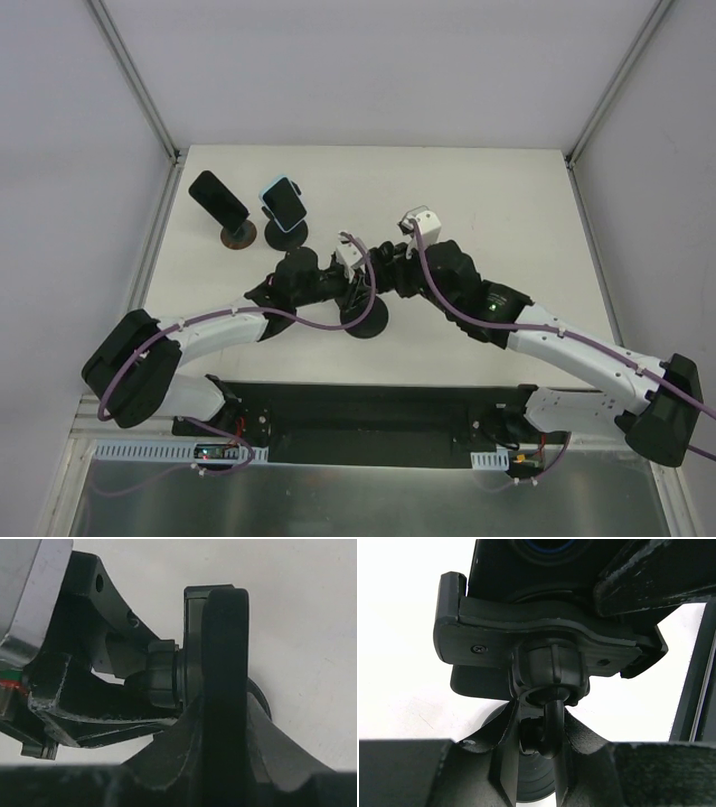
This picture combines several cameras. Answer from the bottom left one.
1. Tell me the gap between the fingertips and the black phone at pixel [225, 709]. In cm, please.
3.8 cm
